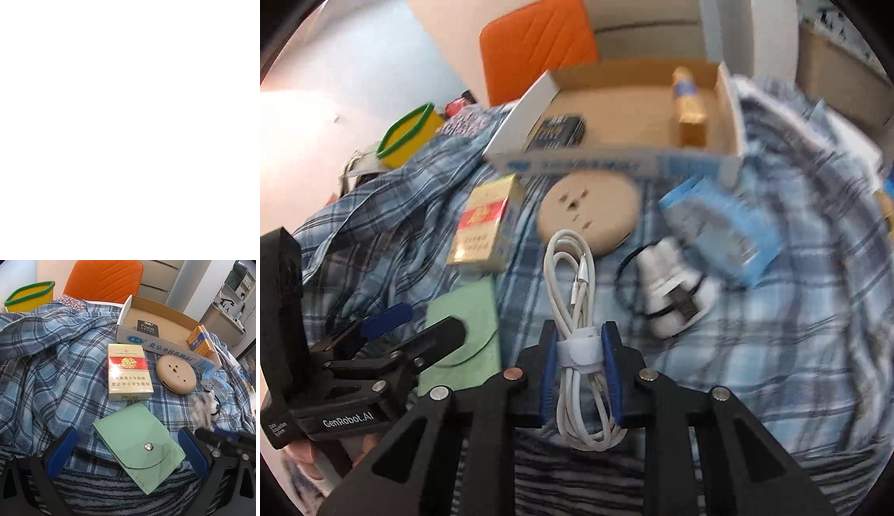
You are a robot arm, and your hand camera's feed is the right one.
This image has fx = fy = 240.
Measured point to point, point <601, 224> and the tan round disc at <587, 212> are 1.7 centimetres apart.
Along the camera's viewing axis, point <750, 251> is 11.2 centimetres out.
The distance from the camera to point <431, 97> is 213.2 centimetres.
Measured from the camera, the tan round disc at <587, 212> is 17.8 centimetres away.
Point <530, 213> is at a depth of 21.6 centimetres.
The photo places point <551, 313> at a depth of 17.0 centimetres.
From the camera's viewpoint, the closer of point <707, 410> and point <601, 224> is point <707, 410>.
